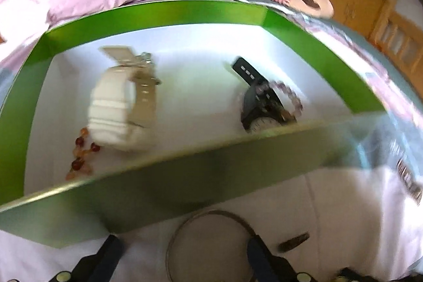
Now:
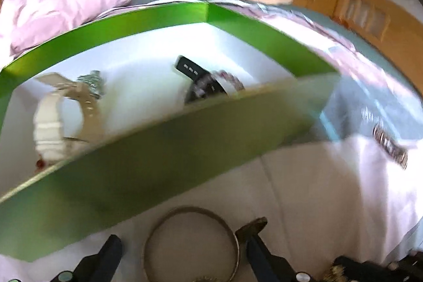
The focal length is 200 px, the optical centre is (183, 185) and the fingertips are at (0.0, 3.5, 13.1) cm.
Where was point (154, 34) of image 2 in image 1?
[208, 27]
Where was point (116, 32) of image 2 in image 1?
[167, 18]
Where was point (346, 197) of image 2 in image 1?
[368, 223]
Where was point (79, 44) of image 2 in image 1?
[126, 23]
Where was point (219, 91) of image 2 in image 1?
[274, 100]
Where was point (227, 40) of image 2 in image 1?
[279, 49]
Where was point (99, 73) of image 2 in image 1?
[151, 56]
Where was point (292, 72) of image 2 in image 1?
[340, 96]
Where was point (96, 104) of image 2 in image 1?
[154, 89]
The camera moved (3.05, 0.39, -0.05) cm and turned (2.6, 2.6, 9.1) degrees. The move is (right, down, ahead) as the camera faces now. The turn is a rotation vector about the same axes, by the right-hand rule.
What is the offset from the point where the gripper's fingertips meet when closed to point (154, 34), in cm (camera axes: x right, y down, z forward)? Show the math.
Match in image 1: (208, 27)
Lens distortion: too large to triangulate
Depth ≈ 19.6 cm
Right of the camera ≈ -3.6 cm
Down from the camera ≈ -18.9 cm
Offset = (right, down, depth) − fingertips = (-3.6, -18.9, 19.6) − (0.0, 3.5, 13.1) = (-3.6, -22.4, 6.5) cm
Between the fingers? no
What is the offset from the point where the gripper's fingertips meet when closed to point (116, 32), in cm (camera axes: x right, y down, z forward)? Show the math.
Match in image 1: (167, 18)
Lens distortion: too large to triangulate
Depth ≈ 17.4 cm
Right of the camera ≈ -7.8 cm
Down from the camera ≈ -18.0 cm
Offset = (right, down, depth) − fingertips = (-7.8, -18.0, 17.4) − (0.0, 3.5, 13.1) = (-7.8, -21.5, 4.3) cm
Between the fingers? no
